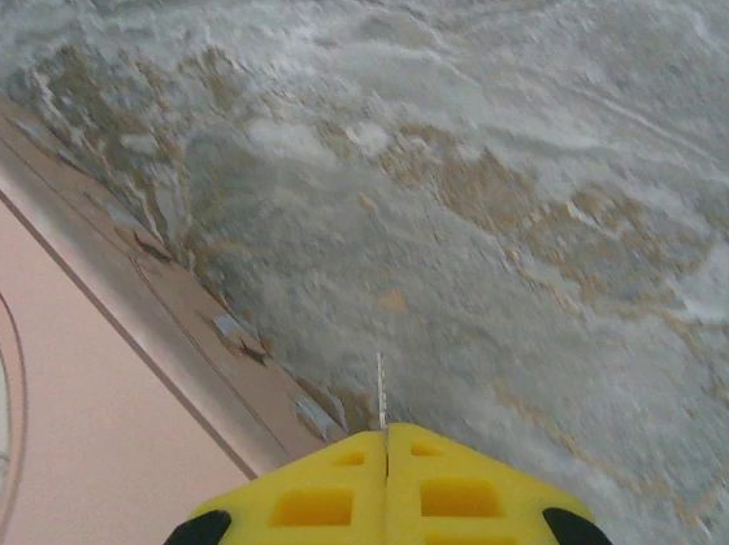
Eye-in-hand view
The depth at the surface at (202, 426) is 11.8 cm.
Between the surface at (51, 363) and the surface at (381, 247), the nearer to the camera turns out to be the surface at (51, 363).
The surface at (277, 38) sits 21.0 cm from the camera.
Seen from the camera, of the surface at (724, 493) and the surface at (315, 84) the further one is the surface at (315, 84).
